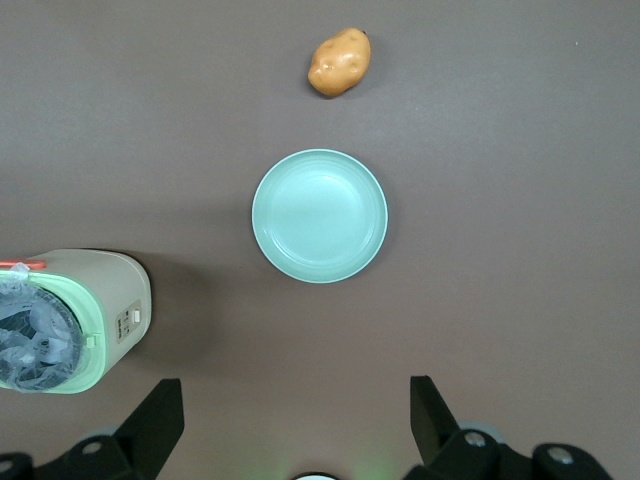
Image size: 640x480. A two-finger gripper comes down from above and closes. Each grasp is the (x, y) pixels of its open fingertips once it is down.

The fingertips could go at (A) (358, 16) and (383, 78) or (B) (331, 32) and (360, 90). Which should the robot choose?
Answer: B

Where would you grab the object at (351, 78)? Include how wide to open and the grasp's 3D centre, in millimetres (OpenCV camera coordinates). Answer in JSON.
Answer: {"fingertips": [[324, 36], [355, 94]], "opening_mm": 86, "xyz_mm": [21, -238, 521]}

